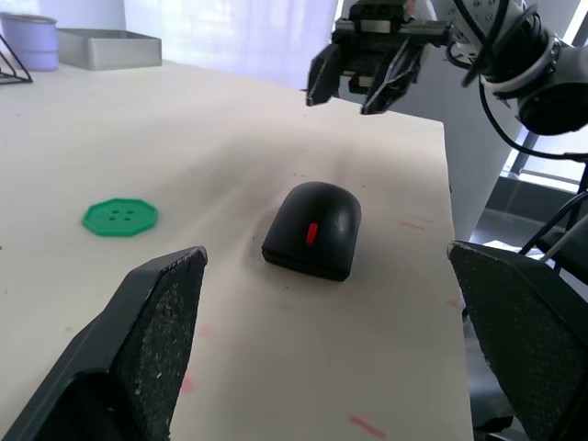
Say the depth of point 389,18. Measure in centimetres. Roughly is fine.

The depth is 23 cm.

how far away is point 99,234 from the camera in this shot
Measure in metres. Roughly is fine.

0.24 m, roughly.

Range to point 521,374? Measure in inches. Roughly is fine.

3 in.

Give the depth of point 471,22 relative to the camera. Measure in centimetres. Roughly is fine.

That's 30 cm.

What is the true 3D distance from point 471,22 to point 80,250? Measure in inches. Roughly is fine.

Straight line: 13 in.

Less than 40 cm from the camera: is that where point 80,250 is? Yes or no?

yes

